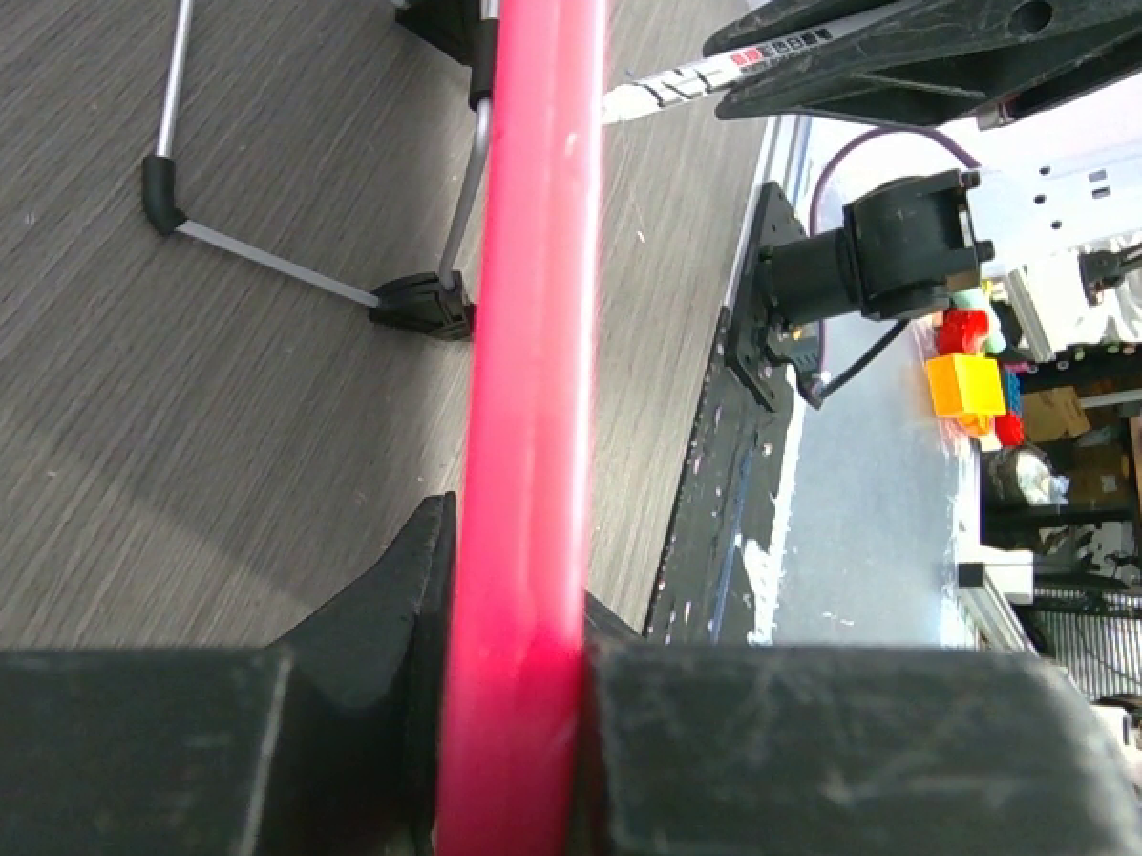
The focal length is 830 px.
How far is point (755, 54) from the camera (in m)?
0.239
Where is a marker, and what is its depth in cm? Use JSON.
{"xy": [709, 75], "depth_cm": 23.9}
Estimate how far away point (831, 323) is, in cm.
72.7
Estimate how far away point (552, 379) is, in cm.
6.8
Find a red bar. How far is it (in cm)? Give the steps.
Position in the image: (539, 270)
Edge pixels: (471, 410), (591, 420)
Span in the image = √((591 - 471)² + (420 - 410)²) = 120 px
True span ≈ 1.0 cm
Distance = focal length · true span / span in the image = 830 · 1.0 / 120 = 6.9 cm
